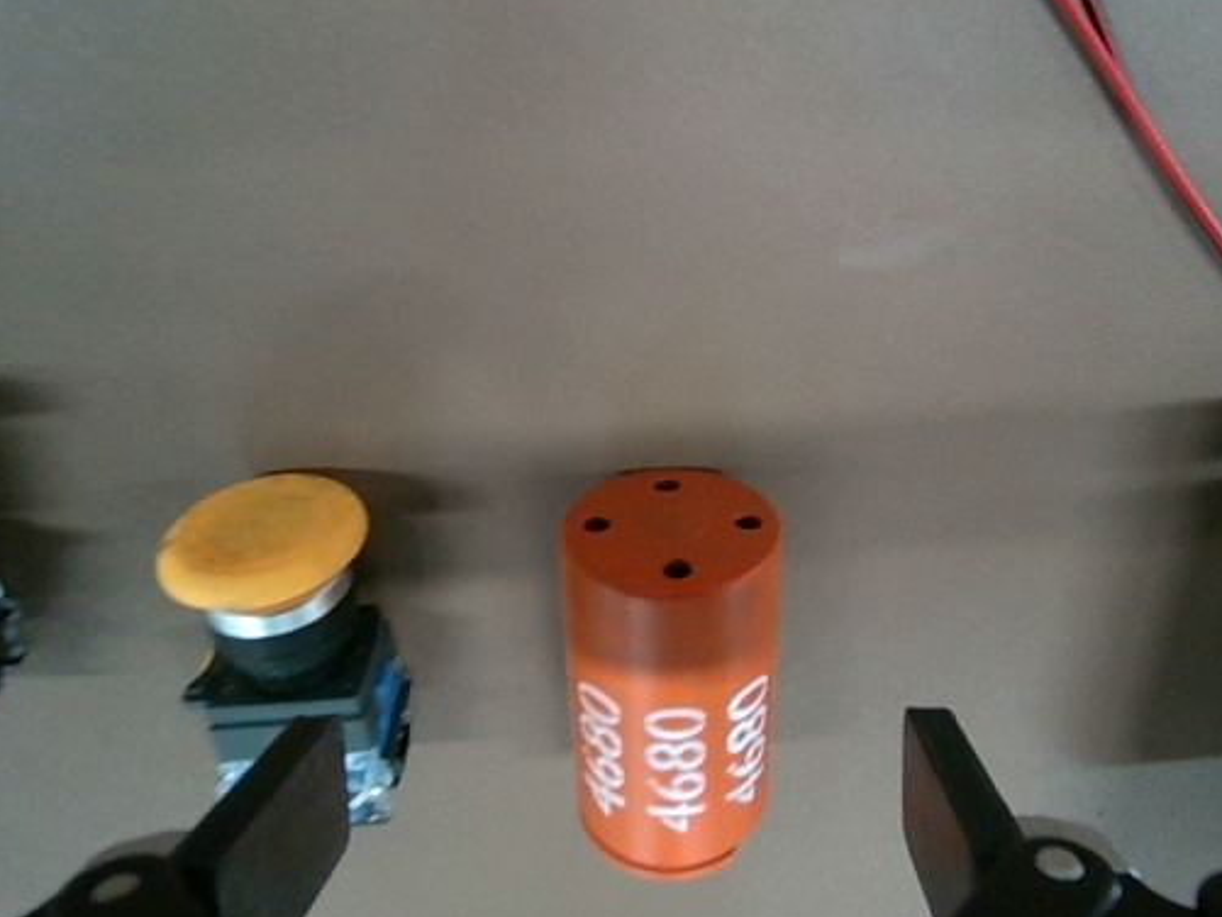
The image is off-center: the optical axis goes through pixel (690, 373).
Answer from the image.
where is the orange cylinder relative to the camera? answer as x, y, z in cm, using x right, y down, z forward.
(-0.4, 5.6, 17.5)

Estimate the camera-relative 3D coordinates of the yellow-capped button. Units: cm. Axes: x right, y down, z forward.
(-7.9, 4.0, 17.8)

